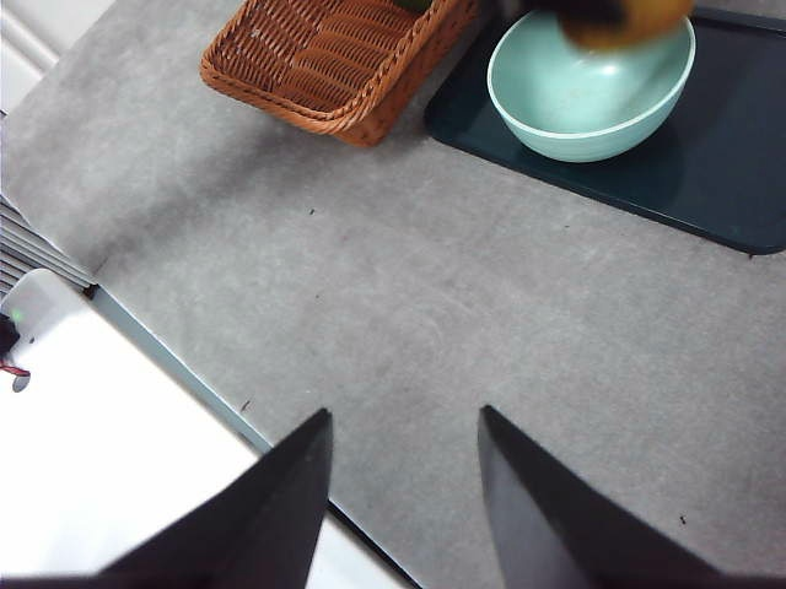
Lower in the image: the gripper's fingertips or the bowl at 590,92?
the gripper's fingertips
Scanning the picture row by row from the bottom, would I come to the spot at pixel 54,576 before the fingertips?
yes
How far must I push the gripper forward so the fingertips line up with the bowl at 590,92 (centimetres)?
31.1
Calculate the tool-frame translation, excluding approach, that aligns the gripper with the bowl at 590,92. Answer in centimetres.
right: 13.1 and up: 6.2
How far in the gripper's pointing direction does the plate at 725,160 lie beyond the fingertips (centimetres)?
24.1
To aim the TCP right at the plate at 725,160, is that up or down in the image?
up
